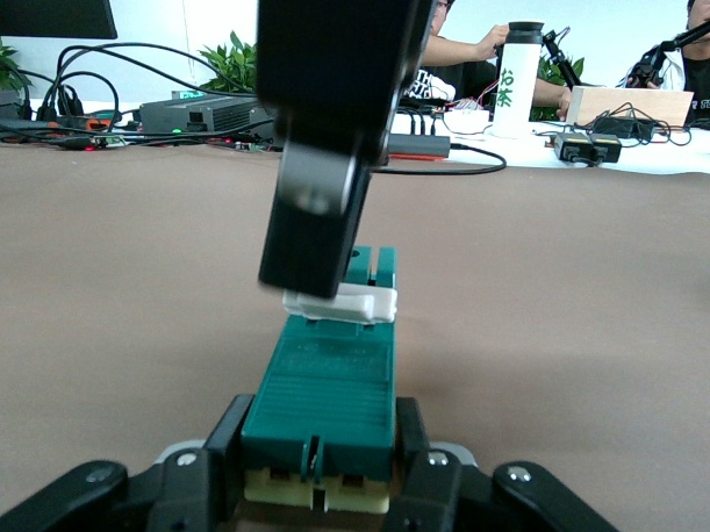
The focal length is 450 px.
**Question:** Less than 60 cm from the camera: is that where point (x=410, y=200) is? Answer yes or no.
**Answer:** Yes.

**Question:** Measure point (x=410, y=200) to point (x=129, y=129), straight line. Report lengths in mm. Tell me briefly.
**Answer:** The Euclidean distance from point (x=410, y=200) to point (x=129, y=129) measures 629 mm.

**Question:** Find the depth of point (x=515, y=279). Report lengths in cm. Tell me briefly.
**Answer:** Measured from the camera, point (x=515, y=279) is 29.2 cm away.

